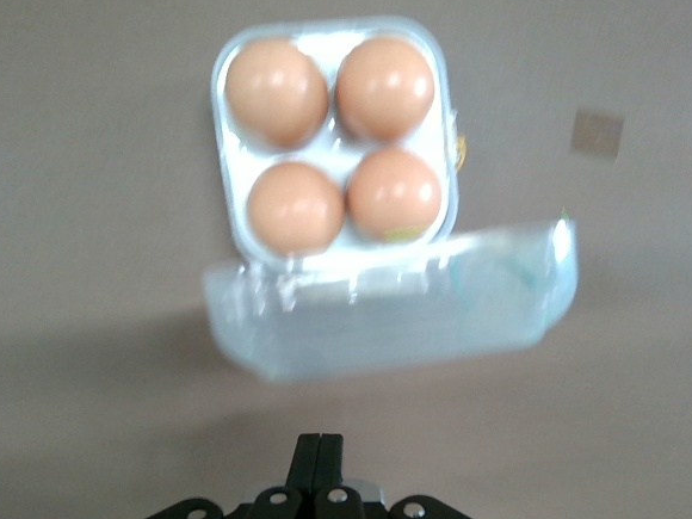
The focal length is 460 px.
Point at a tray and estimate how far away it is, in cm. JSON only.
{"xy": [232, 210], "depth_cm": 21.3}
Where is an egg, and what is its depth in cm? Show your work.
Pixel: (277, 91)
Opposite edges: (236, 56), (313, 132)
Size in the image = √((313 − 236)² + (132 − 56)²) = 108 px
Real size ≈ 4.2 cm
Depth = focal length × real size ÷ size in the image = 460 × 4.2 ÷ 108 = 17.9 cm
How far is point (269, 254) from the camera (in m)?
0.209
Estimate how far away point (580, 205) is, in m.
0.254
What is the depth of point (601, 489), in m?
0.282
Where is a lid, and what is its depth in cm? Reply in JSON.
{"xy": [394, 302], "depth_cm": 23.2}
